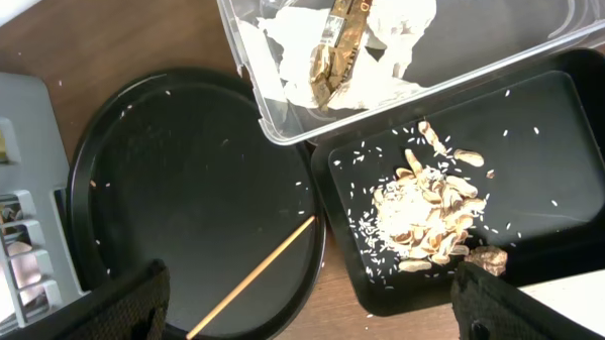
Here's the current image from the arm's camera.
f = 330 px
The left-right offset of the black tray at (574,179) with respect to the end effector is 25.0 cm to the right.
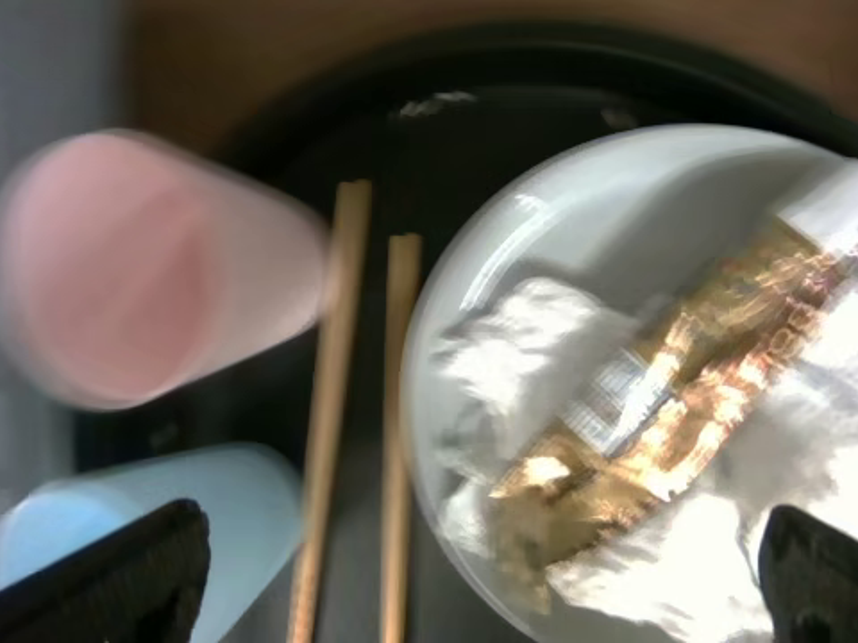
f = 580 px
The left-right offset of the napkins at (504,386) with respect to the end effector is 0.8 cm to the right.
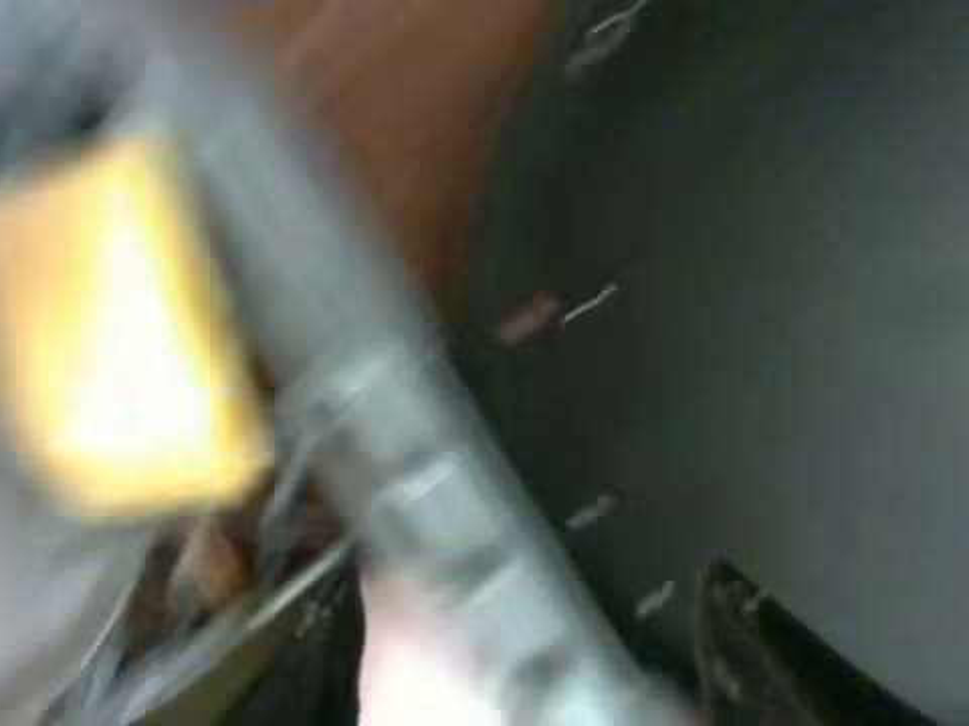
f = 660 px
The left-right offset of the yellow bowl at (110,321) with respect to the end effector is 10.8 cm to the left.
